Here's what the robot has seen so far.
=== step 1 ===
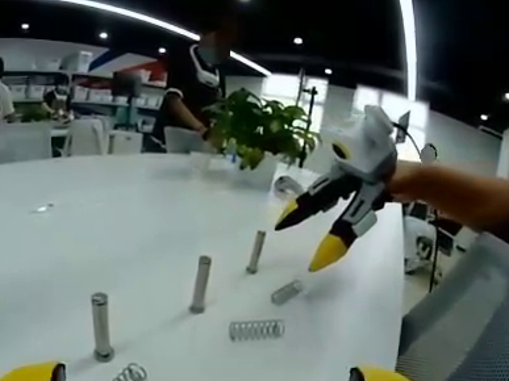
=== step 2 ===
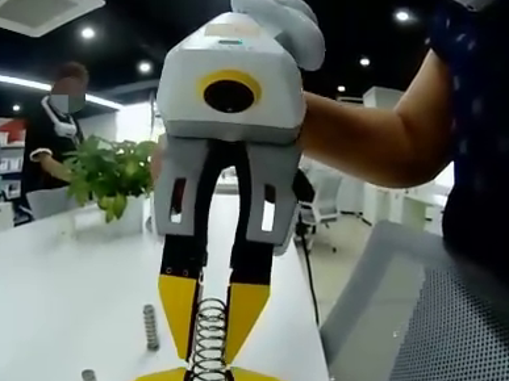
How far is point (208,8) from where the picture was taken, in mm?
~2867 mm
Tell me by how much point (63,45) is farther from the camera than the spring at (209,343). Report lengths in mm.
~2730 mm
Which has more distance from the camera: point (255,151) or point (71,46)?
point (71,46)
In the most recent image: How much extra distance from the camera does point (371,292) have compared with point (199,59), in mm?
~185 mm
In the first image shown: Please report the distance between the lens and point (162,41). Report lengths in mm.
~4531 mm
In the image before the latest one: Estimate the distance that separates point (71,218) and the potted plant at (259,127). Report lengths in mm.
~608 mm
